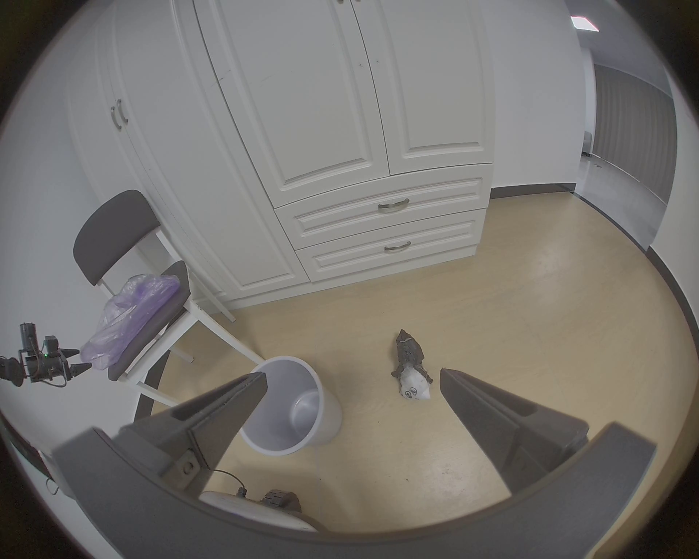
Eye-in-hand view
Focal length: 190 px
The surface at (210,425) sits four centimetres from the camera.
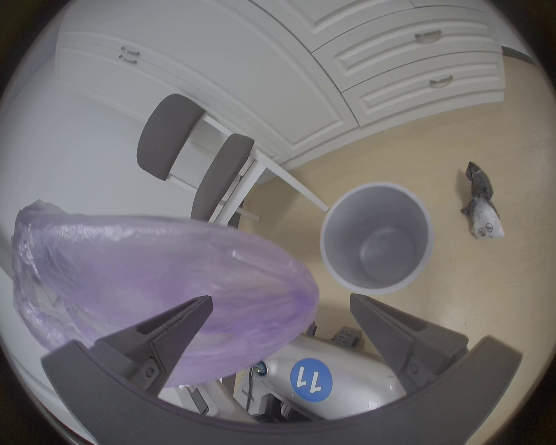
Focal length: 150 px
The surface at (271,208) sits ninety-five centimetres from the camera.
